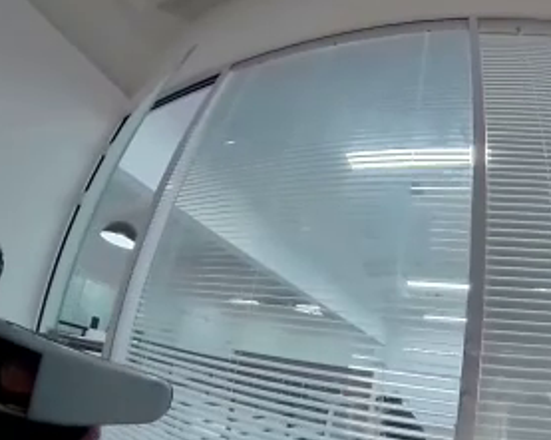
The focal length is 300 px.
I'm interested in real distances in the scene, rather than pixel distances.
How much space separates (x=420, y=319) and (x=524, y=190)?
1.186ft

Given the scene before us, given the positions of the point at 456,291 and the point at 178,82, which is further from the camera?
the point at 178,82

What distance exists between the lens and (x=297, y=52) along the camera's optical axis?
51.47 inches

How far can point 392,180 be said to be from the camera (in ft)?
2.265

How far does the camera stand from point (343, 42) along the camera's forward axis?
117.9 cm

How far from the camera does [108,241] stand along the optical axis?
1.535m

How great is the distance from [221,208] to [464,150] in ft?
2.308

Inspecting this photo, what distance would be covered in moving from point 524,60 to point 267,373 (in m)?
1.119

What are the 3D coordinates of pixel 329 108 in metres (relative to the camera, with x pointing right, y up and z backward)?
(0.156, 0.360, -0.968)

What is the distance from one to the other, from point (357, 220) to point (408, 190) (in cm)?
13.9

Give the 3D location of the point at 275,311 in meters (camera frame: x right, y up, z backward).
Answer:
(-0.006, -0.206, -0.678)

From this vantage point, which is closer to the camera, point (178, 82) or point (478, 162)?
point (478, 162)

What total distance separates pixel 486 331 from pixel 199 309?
0.704 m

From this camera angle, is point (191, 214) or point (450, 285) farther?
point (191, 214)

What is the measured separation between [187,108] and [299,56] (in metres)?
0.724

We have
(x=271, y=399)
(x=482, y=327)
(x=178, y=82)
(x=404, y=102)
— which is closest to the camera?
(x=482, y=327)

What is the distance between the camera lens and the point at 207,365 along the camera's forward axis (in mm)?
712

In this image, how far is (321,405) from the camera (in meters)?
0.508

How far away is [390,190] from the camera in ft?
2.225

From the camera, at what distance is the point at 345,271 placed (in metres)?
0.631

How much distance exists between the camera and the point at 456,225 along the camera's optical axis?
542 mm

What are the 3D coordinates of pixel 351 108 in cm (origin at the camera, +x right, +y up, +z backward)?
(21.4, 34.8, -91.5)

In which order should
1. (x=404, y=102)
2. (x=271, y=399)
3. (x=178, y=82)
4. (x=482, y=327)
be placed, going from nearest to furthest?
(x=482, y=327) → (x=271, y=399) → (x=404, y=102) → (x=178, y=82)
